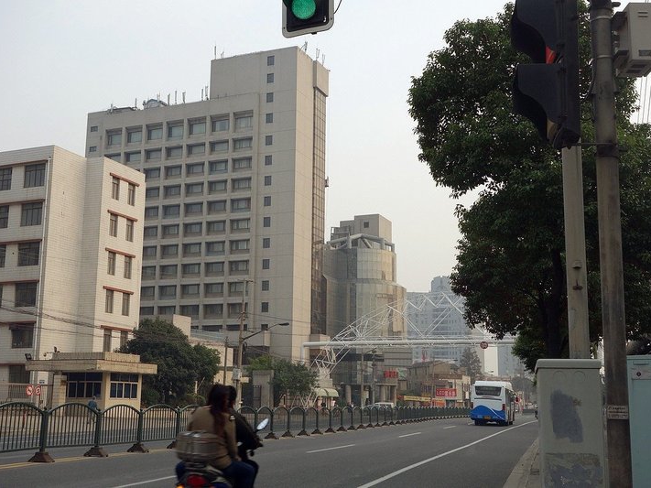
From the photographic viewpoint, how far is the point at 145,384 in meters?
62.8

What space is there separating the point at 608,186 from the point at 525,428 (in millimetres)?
44601

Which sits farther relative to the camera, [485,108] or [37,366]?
[37,366]

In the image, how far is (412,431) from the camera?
121 ft

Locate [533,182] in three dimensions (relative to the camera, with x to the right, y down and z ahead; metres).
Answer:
(4.15, -1.23, 14.69)

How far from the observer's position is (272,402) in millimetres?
74827

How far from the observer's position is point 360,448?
22636 millimetres

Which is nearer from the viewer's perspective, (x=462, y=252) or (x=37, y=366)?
(x=462, y=252)

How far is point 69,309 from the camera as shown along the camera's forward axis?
203ft

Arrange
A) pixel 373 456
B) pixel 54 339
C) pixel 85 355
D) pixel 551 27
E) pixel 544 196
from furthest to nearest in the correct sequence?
1. pixel 54 339
2. pixel 85 355
3. pixel 373 456
4. pixel 544 196
5. pixel 551 27

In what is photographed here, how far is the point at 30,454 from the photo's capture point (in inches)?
761

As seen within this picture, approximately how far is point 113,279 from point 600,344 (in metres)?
48.3

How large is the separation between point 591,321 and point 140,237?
5528 centimetres

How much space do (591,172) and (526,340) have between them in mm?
18862

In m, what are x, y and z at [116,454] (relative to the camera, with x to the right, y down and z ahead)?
(-5.51, 5.56, 19.31)

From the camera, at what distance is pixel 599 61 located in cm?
539

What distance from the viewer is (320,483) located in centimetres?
1292

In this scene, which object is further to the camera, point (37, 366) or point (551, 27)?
point (37, 366)

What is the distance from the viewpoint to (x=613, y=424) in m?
5.19

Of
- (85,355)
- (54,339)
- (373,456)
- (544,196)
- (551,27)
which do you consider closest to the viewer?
(551,27)

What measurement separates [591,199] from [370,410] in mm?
32815

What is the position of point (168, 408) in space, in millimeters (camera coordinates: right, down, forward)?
(-5100, 5368, 23828)

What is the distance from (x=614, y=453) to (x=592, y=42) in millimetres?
3004
